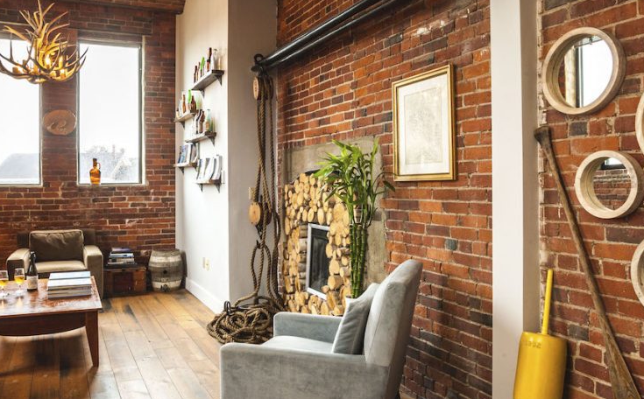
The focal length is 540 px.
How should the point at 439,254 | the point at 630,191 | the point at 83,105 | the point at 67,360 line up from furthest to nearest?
the point at 83,105, the point at 67,360, the point at 439,254, the point at 630,191

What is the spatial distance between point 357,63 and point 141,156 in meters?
3.97

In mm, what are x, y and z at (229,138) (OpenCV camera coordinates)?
(-855, -560, 4910)

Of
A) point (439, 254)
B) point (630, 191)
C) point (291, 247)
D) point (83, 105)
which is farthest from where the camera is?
point (83, 105)

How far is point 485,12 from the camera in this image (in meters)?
2.69

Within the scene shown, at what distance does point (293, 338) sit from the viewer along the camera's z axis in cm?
302

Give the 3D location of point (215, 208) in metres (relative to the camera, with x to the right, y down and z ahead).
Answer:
(-1.08, 0.09, 5.37)

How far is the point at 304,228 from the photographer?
4505mm

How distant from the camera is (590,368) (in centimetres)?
230

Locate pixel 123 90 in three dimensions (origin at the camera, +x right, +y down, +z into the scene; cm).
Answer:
(-252, -138, 666)

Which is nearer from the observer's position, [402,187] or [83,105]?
[402,187]

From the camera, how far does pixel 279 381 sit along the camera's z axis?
2472 millimetres

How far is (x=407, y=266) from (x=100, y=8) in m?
5.60

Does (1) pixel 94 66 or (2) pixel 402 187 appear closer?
(2) pixel 402 187

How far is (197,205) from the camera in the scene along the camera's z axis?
19.7 feet

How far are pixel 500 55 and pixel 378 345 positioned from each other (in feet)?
4.67

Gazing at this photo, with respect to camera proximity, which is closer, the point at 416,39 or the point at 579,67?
the point at 579,67

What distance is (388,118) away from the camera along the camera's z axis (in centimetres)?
343

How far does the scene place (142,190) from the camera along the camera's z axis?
22.0ft

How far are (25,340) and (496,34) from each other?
4198 millimetres

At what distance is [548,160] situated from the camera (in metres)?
2.42

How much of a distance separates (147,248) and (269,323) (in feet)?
9.72

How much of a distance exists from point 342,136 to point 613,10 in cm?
205
